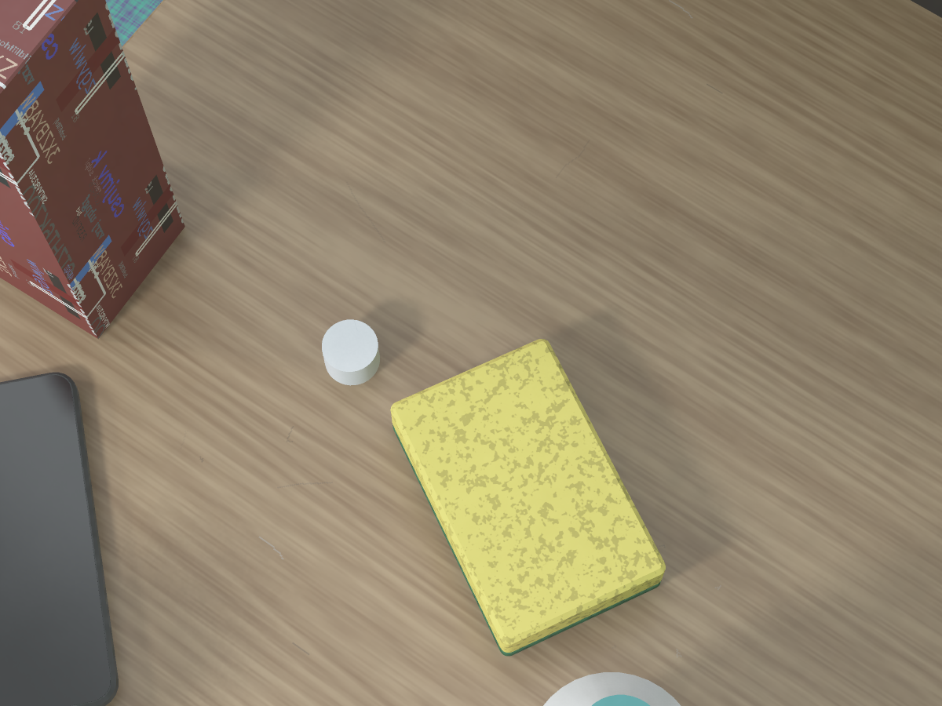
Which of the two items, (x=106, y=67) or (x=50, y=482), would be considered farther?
(x=50, y=482)

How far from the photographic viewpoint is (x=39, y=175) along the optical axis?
0.678 metres

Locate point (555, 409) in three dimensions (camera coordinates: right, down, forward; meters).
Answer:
(0.035, 0.023, 0.768)

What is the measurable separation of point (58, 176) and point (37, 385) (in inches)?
5.19

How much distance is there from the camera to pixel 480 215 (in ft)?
2.719

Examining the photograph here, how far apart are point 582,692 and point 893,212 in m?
0.299

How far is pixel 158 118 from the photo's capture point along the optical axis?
848mm

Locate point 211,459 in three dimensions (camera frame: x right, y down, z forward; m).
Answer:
(-0.111, 0.046, 0.787)

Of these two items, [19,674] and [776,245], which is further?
[776,245]

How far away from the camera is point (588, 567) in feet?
2.438

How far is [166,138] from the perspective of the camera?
2.769ft

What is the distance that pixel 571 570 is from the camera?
2.437ft

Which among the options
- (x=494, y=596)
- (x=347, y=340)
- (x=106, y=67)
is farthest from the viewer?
(x=347, y=340)

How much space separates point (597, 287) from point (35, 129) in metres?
0.269

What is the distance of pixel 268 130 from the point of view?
2.773ft

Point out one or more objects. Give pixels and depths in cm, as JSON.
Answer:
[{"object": "sponge", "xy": [527, 496], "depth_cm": 75.4}]

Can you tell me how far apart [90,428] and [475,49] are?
0.821 ft

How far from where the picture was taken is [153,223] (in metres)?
0.793
